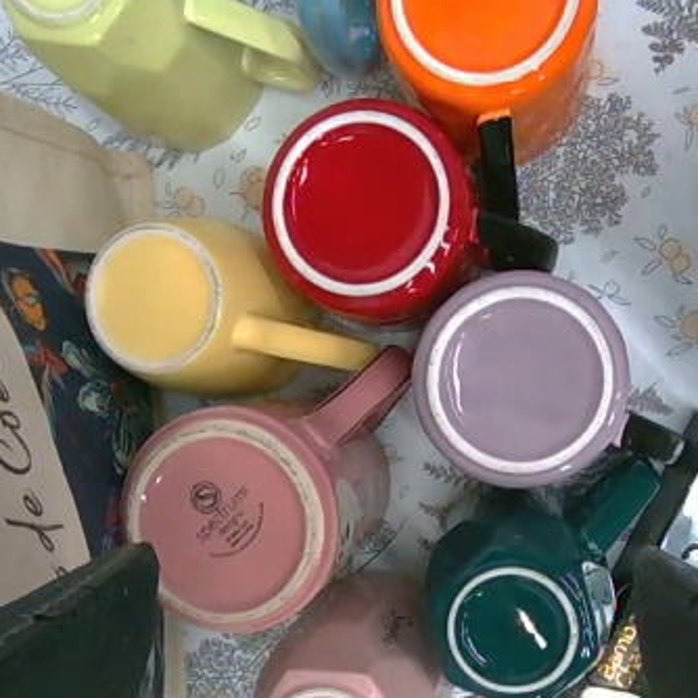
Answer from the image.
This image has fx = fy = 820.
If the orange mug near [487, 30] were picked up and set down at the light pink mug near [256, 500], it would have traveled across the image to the left.
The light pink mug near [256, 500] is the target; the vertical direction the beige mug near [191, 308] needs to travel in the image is down.
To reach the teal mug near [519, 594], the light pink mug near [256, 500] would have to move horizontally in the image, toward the right.
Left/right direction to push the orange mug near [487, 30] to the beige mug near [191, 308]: left.
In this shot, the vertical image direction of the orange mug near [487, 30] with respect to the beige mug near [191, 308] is up.
